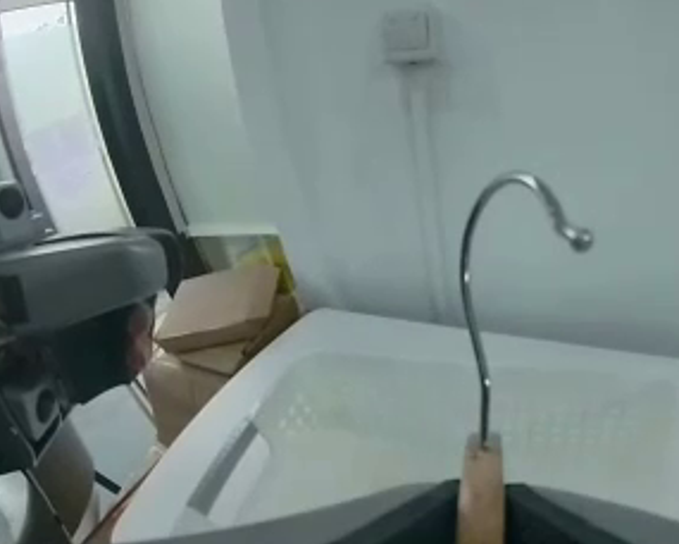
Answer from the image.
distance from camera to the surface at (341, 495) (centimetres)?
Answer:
37.5 cm.
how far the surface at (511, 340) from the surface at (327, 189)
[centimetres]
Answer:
Best guess: 47.9 cm.
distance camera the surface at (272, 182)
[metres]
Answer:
The depth is 0.815 m.
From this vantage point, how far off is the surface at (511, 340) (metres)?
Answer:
I'd say 0.586 m.
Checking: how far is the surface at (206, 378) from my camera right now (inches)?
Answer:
I'd say 33.4 in.
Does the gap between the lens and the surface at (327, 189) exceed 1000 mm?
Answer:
No.
